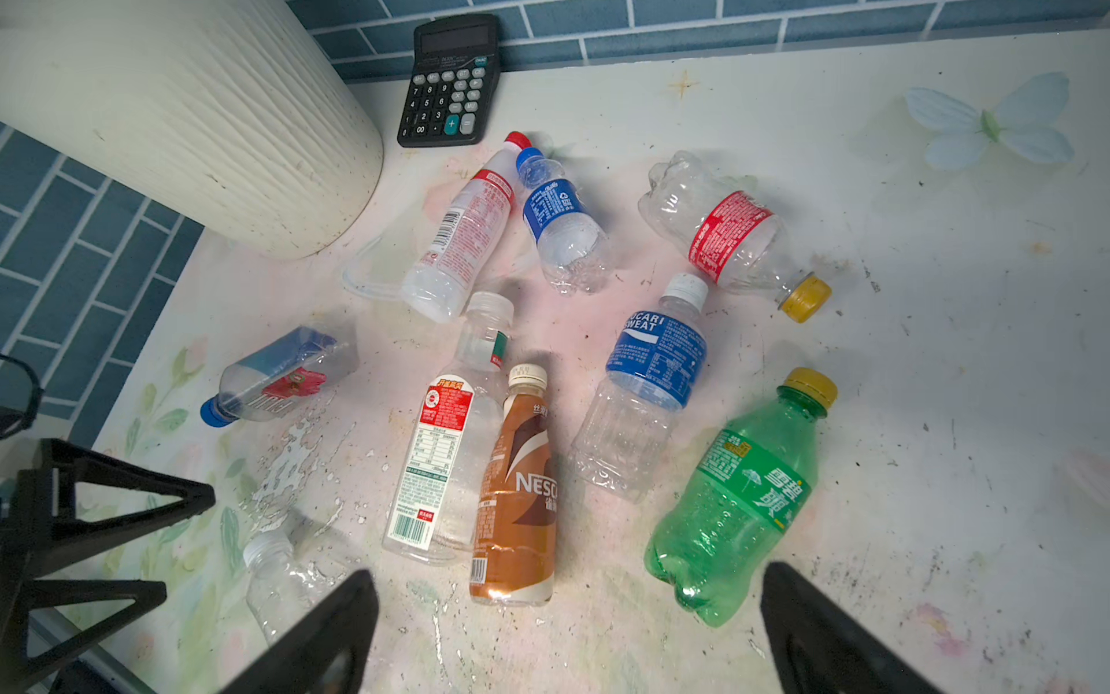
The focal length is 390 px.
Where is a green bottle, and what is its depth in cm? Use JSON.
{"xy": [753, 480], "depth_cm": 23.1}
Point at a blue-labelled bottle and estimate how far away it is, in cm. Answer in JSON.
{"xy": [657, 357], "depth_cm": 26.4}
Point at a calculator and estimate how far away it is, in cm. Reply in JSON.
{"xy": [457, 66], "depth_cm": 47.7}
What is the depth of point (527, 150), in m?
0.389
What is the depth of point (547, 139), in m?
0.437
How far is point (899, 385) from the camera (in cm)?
27.6
